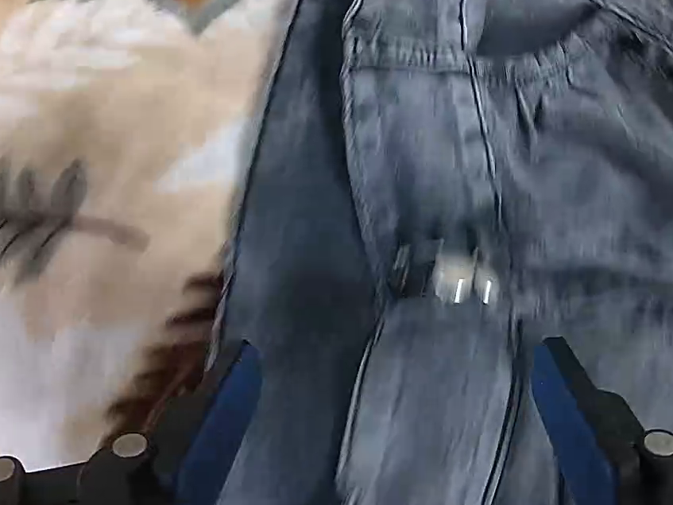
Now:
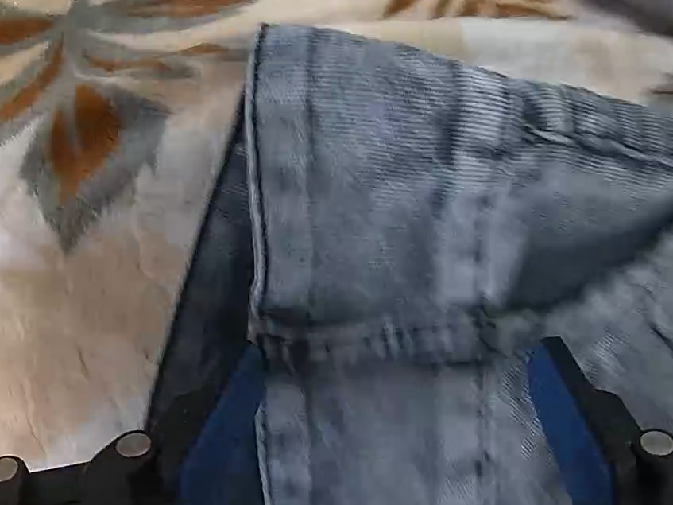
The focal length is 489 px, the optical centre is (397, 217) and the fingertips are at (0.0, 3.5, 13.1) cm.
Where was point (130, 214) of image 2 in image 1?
[243, 15]
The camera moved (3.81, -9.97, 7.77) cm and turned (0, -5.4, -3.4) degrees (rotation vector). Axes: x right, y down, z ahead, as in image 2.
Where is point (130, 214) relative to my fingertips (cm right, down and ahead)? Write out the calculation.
In image 1: (243, 15)
Lens distortion: too large to triangulate
Depth: about 14.0 cm
Right of the camera: about -8.6 cm
Down from the camera: about -0.1 cm
Offset = (right, down, depth) - fingertips = (-8.6, -0.1, 14.0) - (0.0, 3.5, 13.1) = (-8.6, -3.6, 0.9) cm
Is that point where the fingertips would close? no
